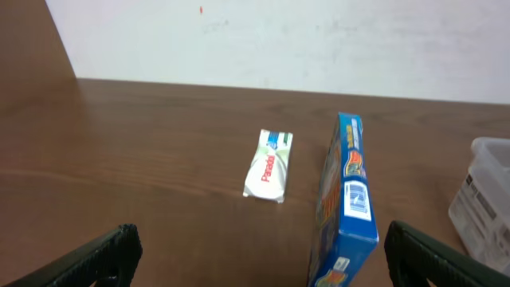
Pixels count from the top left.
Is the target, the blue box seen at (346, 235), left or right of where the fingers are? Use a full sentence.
Relative to my fingers, the blue box seen at (346, 235) is on my right.
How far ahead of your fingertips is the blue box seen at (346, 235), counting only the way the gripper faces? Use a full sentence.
The blue box seen at (346, 235) lies ahead of the gripper tips, along the gripper axis, by 2.1 in.
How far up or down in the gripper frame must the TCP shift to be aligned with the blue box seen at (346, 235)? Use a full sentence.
Viewed through the wrist-mounted camera, the blue box seen at (346, 235) is displaced vertically from the gripper's boresight by 2.1 in down.
